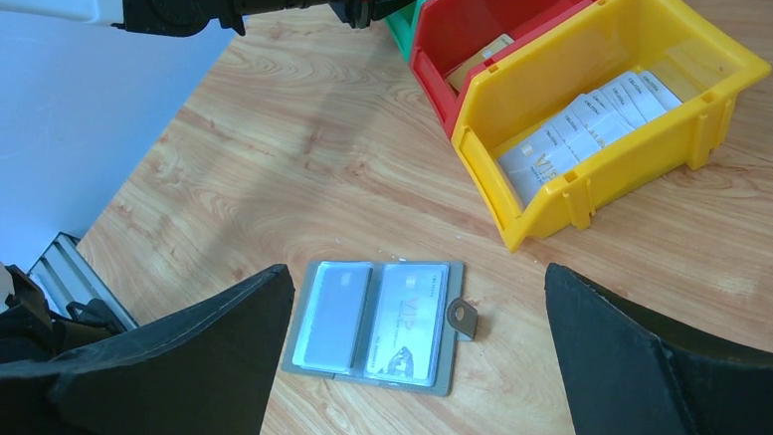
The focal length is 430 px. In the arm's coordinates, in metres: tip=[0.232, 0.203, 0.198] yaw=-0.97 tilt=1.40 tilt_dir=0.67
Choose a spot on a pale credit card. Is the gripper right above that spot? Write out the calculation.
Pale credit card: pixel (402, 355)
Spot straight below the gripper: (519, 371)
Offset right in the picture ≈ -0.087 m
Offset up in the picture ≈ 0.017 m
Picture right, in the arm's axes = (cos(yaw), sin(yaw)) = (cos(-0.97), sin(-0.97)) = (0.565, -0.825)
Picture up, in the arm's axes = (-sin(yaw), cos(yaw)) = (0.825, 0.565)
Move = offset right · picture right + offset up · picture up = -0.087 · (0.565, -0.825) + 0.017 · (0.825, 0.565) = (-0.035, 0.081) m
Goal = tip + move = (0.232, 0.203) + (-0.035, 0.081) = (0.197, 0.284) m
Distance to move = √((-0.035)² + 0.081²) = 0.088 m
Lined up (within 0.02 m)? 0.088 ≥ 0.02, so no
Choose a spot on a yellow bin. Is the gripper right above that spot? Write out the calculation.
Yellow bin: pixel (637, 32)
Spot straight below the gripper: (519, 371)
Offset right in the picture ≈ 0.130 m
Offset up in the picture ≈ 0.231 m
Picture right, in the arm's axes = (cos(yaw), sin(yaw)) = (cos(-0.97), sin(-0.97)) = (0.565, -0.825)
Picture up, in the arm's axes = (-sin(yaw), cos(yaw)) = (0.825, 0.565)
Move = offset right · picture right + offset up · picture up = 0.130 · (0.565, -0.825) + 0.231 · (0.825, 0.565) = (0.264, 0.023) m
Goal = tip + move = (0.232, 0.203) + (0.264, 0.023) = (0.496, 0.226) m
Distance to move = √(0.264² + 0.023²) = 0.265 m
Lined up (within 0.02 m)? 0.265 ≥ 0.02, so no
